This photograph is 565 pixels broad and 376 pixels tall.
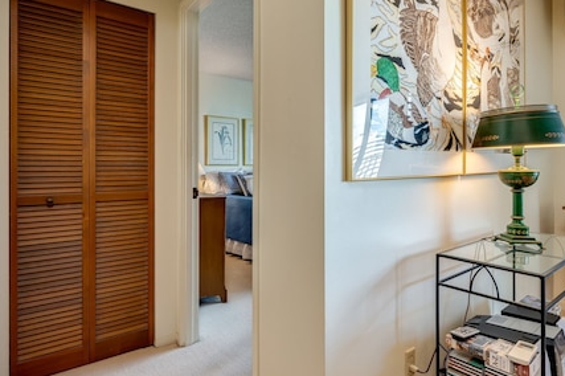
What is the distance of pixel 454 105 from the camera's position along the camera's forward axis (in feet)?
5.93

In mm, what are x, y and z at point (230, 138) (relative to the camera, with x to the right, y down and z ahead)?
(-823, -787, 5407)

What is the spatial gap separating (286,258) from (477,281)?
124 centimetres

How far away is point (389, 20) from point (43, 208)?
197cm

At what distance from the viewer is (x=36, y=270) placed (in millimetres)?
1850

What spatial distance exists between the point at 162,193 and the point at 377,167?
147 cm

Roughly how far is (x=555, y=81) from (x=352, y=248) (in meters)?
2.71

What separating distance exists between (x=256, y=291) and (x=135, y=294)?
104 centimetres

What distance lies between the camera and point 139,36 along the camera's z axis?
2119mm

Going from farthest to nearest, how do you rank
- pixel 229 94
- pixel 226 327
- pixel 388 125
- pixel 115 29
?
pixel 229 94 > pixel 226 327 > pixel 115 29 > pixel 388 125

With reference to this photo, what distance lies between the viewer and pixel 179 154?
2.27 m

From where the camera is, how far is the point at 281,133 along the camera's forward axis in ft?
4.63

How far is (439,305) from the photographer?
178 centimetres

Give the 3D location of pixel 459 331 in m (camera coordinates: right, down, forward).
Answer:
(0.79, 0.64, 1.65)

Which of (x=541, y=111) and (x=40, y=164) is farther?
(x=40, y=164)

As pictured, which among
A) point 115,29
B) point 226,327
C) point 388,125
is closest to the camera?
point 388,125

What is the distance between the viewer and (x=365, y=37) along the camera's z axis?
1.32 meters

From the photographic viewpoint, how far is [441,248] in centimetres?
178

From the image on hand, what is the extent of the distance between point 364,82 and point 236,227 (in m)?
3.17

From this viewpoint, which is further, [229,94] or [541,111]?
[229,94]

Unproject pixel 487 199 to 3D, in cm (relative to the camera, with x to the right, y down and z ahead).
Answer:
(120, 6, 213)

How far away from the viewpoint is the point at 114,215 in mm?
2093

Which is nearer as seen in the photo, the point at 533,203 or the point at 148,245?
the point at 148,245
